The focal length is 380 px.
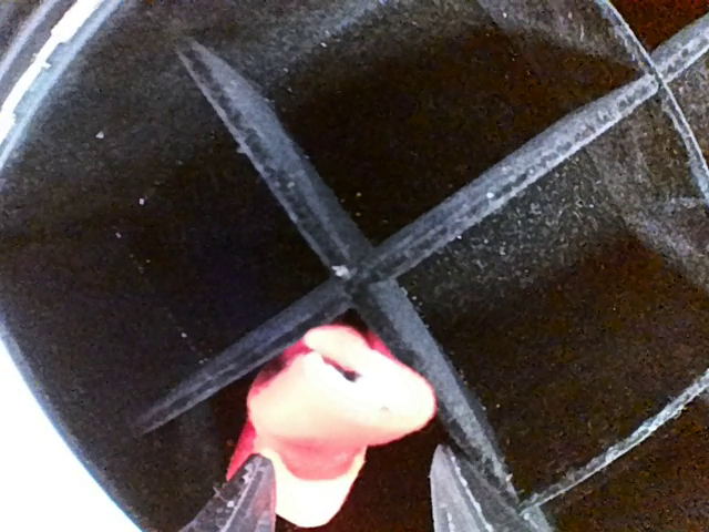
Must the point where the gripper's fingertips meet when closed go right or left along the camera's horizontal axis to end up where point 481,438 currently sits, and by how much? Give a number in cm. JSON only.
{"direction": "right", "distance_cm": 3.3}

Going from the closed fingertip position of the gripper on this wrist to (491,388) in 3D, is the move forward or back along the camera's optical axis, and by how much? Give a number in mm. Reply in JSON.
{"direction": "forward", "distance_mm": 37}

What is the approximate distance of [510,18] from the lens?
0.322 ft

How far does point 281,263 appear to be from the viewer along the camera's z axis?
13.4 cm

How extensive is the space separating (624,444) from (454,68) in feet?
0.42

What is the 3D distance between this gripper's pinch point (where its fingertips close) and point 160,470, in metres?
0.06

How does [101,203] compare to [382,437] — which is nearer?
[382,437]

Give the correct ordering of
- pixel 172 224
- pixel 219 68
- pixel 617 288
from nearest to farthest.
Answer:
pixel 219 68
pixel 617 288
pixel 172 224

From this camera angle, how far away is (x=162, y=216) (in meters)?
0.14

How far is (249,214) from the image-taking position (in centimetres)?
13.3

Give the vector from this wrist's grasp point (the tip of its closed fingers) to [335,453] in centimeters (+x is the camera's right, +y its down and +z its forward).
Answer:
(-0.5, -0.7, -0.4)

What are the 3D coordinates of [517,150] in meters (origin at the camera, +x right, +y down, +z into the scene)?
(0.056, -0.038, 0.111)

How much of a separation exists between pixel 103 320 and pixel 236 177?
0.228ft

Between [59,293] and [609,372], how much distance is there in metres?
0.18

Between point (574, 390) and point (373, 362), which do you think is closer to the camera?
point (373, 362)

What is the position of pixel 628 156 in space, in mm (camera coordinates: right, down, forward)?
(84, -33, 88)

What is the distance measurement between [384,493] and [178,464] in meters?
0.07

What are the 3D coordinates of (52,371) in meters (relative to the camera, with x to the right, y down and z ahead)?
(-0.082, 0.029, 0.082)

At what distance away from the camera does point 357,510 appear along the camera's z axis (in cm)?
11.8

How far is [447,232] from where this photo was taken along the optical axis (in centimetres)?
7.3

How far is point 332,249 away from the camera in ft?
0.26

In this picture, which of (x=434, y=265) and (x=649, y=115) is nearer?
(x=649, y=115)

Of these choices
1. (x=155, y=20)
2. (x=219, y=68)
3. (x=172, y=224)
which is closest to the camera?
(x=155, y=20)

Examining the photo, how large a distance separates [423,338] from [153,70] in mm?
102

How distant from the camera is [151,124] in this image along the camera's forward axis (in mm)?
99

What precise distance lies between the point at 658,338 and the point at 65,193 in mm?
191

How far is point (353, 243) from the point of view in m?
0.10
